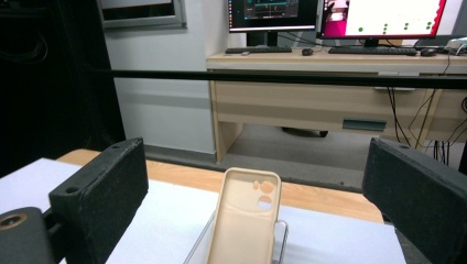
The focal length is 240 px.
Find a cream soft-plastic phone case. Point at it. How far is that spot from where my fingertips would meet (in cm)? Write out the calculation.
Where the fingertips would meet: pixel (251, 150), depth ≈ 11.2 cm
Cream soft-plastic phone case: pixel (242, 239), depth ≈ 30.1 cm
Ahead = object depth - fingertip depth = 30.1 - 11.2 = 18.9 cm
Right of the fingertips ≈ 0.4 cm
Down from the fingertips ≈ 12.7 cm
Total distance = √(ahead² + right² + down²) = √(18.9² + 0.4² + 12.7²) = 22.8 cm
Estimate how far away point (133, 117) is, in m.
1.83
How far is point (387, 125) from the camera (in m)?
1.29
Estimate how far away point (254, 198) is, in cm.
32.3
